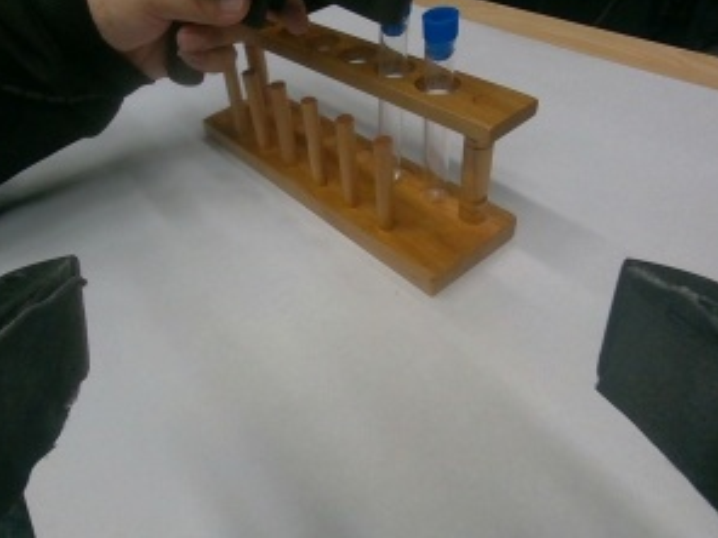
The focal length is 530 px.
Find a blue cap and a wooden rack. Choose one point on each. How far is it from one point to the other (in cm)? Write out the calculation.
Blue cap: pixel (440, 18), depth ≈ 23.5 cm
Wooden rack: pixel (430, 238), depth ≈ 28.5 cm
Difference across the image ≈ 9.9 cm
Depth difference = 28.5 − 23.5 = 5.0 cm
Straight-line distance = √(difference across the image² + depth difference²) = √(9.9² + 5.0²) = 11.1 cm
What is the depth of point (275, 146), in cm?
37.1
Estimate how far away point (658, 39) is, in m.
1.42
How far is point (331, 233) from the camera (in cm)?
32.1
